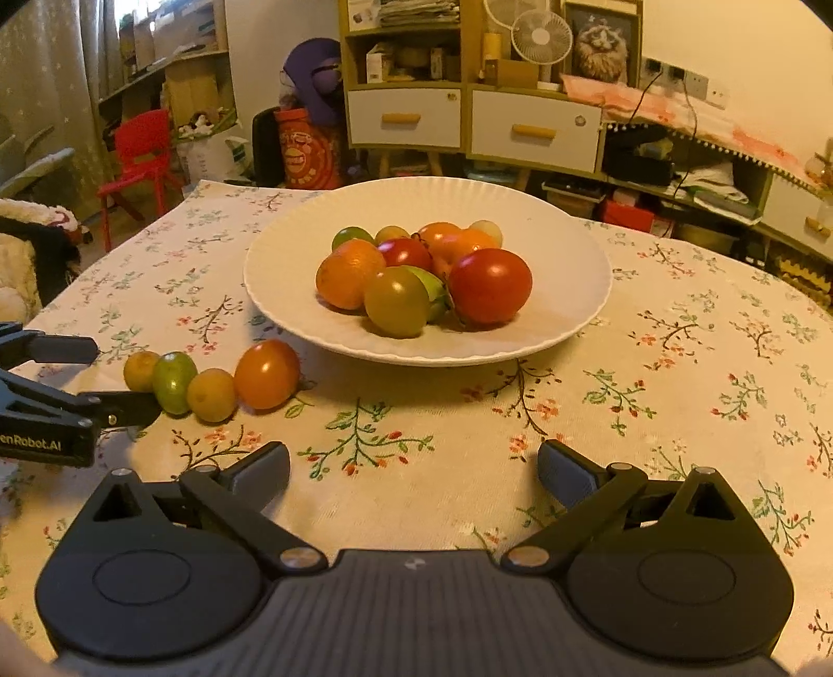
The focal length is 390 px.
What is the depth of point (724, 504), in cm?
6.0
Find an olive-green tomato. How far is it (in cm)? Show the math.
Pixel: (397, 304)
Opposite edges: (373, 278), (422, 327)
Apparent size = √((422 - 373)² + (327 - 278)²) = 69 px
True size ≈ 3.1 cm
Depth = focal length × true size / apparent size = 390 × 3.1 / 69 = 17.5 cm
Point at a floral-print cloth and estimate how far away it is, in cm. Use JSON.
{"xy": [704, 360], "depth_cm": 18.2}
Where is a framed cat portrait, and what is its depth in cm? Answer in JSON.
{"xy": [605, 52], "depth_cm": 81.3}
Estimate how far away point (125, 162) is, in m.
1.154
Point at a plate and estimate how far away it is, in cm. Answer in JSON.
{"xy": [571, 268], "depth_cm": 20.8}
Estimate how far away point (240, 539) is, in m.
0.059
